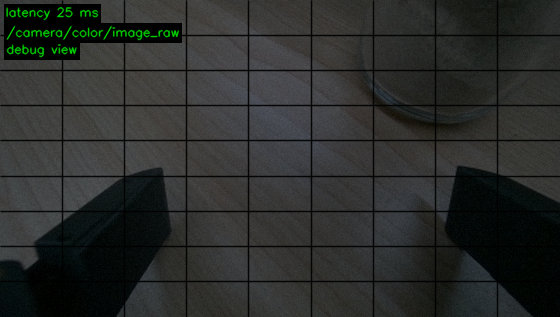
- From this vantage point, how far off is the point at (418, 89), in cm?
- 12.0 cm.
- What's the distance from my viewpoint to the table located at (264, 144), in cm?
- 12.9 cm.
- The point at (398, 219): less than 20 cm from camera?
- Yes.
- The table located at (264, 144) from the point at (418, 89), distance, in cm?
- 6.9 cm.
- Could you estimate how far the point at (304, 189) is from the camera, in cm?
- 11.9 cm.
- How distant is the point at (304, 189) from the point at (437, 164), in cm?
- 6.1 cm.
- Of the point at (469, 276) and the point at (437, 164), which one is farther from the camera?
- The point at (437, 164).
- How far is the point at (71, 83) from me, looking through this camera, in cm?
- 14.3 cm.
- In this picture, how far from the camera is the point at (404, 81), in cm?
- 12.1 cm.
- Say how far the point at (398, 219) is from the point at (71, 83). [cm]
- 16.6 cm.
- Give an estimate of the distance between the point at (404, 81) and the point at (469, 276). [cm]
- 8.0 cm.
